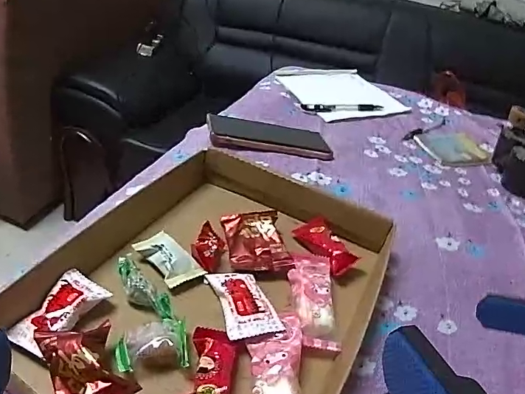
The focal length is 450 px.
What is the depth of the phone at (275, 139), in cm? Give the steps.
Physical size: about 15.8 cm
Opposite edges: (209, 129), (330, 148)
Size in the image = sqrt((330 - 209)^2 + (148 - 129)^2) = 122 px
Distance from the camera = focal length * physical size / size in the image = 450 * 15.8 / 122 = 58.3 cm
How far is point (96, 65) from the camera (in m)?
1.50
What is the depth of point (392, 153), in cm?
58.8
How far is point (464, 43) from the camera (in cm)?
135.7
